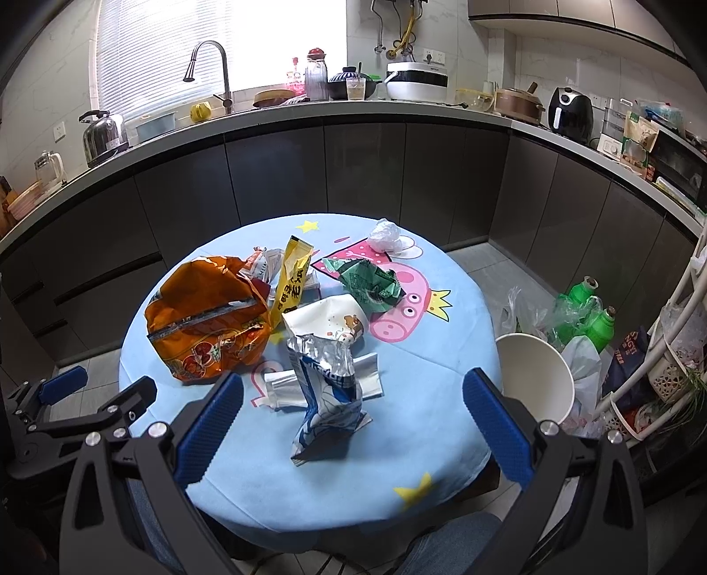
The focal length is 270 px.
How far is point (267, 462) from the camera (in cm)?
21.2
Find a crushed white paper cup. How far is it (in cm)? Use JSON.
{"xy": [327, 320], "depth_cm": 29.7}
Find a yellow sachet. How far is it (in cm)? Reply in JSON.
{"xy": [291, 276], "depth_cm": 32.5}
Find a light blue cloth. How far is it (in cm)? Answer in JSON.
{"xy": [423, 447], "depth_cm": 22.3}
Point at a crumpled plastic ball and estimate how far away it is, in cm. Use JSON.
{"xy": [384, 236], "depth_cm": 44.0}
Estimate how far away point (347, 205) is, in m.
1.04
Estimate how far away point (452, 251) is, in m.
1.48
